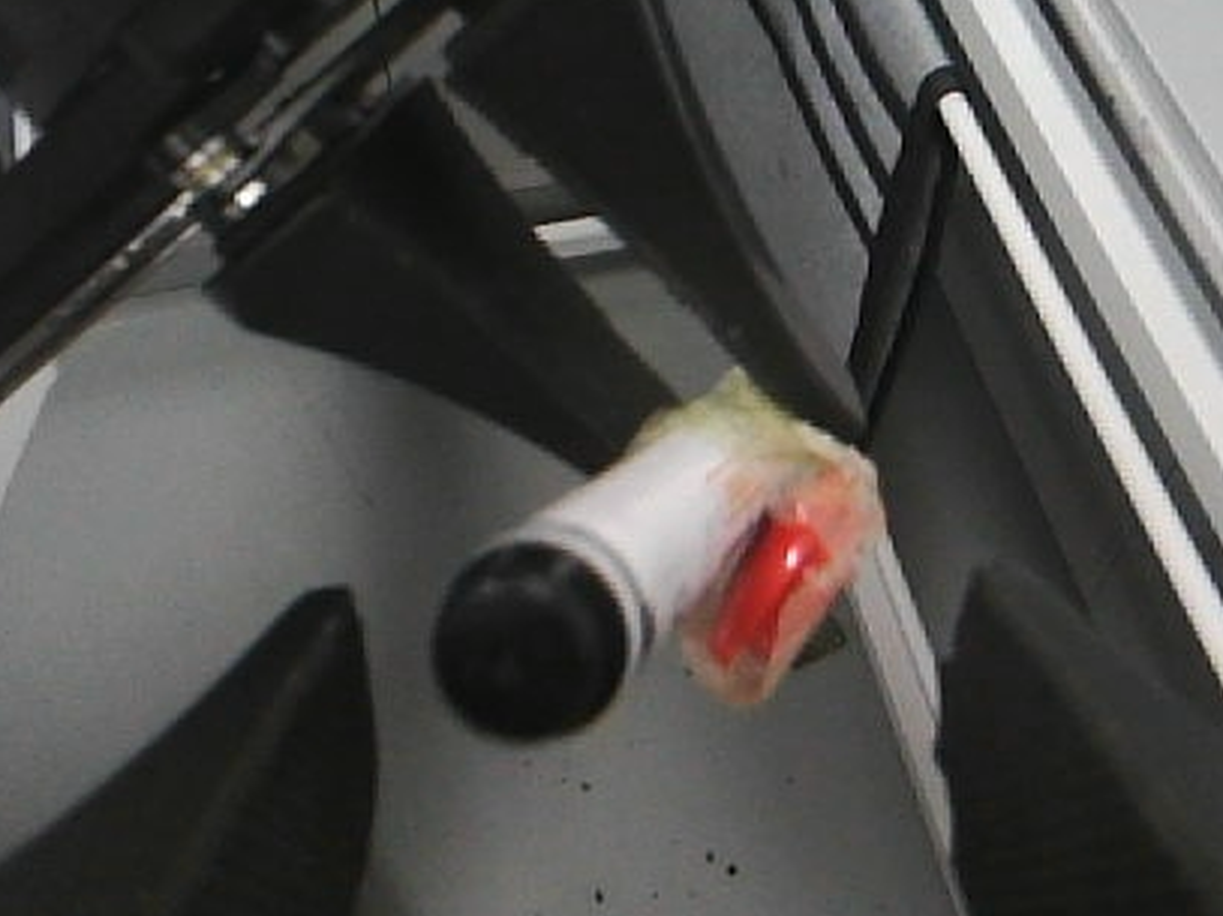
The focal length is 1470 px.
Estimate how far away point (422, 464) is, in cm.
129.7
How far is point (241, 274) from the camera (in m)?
0.172
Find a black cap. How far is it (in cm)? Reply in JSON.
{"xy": [527, 647], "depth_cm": 11.1}
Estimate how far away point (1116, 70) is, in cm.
39.2
